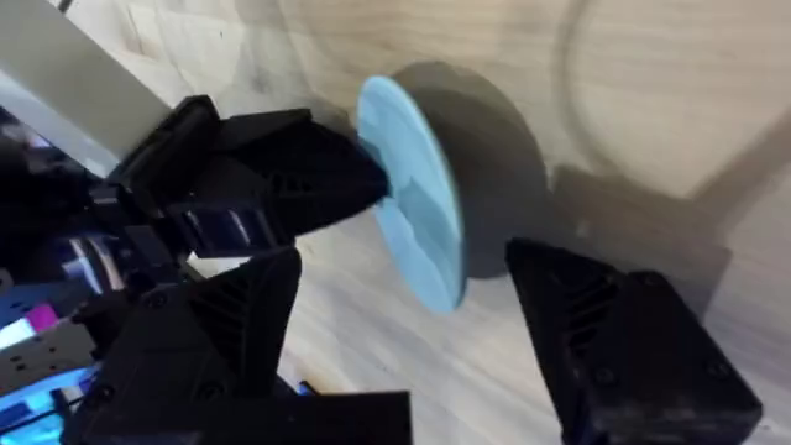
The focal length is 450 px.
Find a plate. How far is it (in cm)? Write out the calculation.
Pixel: (418, 204)
Endpoints: (384, 77), (443, 312)
Size in pixels = sqrt((443 - 384)^2 + (312 - 77)^2) = 242 px
Real size: about 10.7 cm
Depth = focal length * real size / size in pixels = 450 * 10.7 / 242 = 19.9 cm
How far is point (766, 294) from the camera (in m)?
0.150
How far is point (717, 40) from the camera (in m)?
0.132
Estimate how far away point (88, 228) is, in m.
0.246
